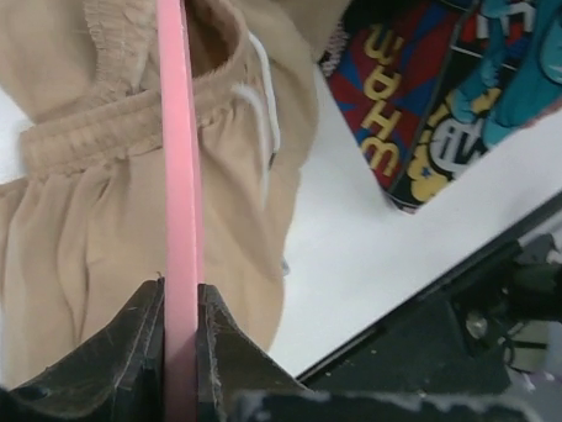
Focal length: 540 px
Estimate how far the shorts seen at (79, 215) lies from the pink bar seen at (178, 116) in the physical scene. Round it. 23 cm
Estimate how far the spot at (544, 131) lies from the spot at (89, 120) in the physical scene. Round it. 60 cm
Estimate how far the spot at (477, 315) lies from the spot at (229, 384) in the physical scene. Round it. 57 cm
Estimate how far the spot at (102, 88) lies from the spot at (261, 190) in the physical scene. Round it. 13 cm
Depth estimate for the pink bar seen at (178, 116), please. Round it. 13 cm
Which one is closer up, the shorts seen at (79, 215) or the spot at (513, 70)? The shorts seen at (79, 215)
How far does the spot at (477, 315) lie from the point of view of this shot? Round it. 60 cm
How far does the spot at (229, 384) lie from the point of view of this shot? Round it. 8 cm
